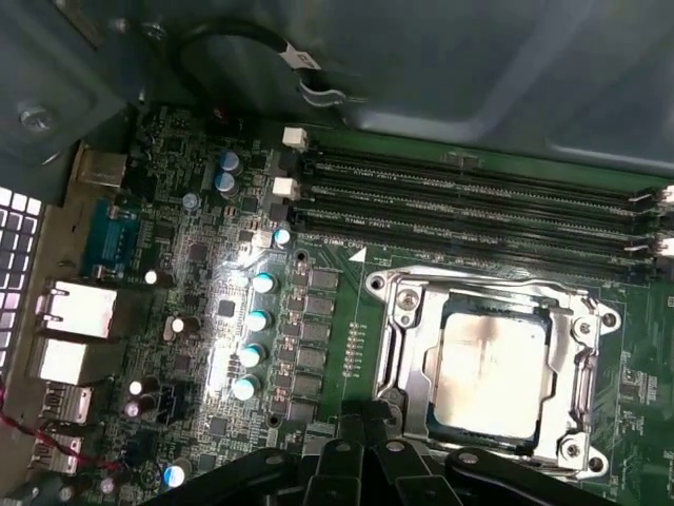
1. What is the distance between the camera and the green motherboard at (200, 274)?
17.4 centimeters.
2. How far are the cpu at (490, 367) and the green motherboard at (200, 274) from each other?
12.2 centimeters.
3. Estimate the camera's range to the cpu at (490, 367).
16.0 centimeters.
4. Would the point at (100, 61) be more than 7 centimeters from the camera in this shot? Write 1 for yes and 0 for no.
1
5. What's the depth to the point at (211, 36)?
12.8 centimeters.
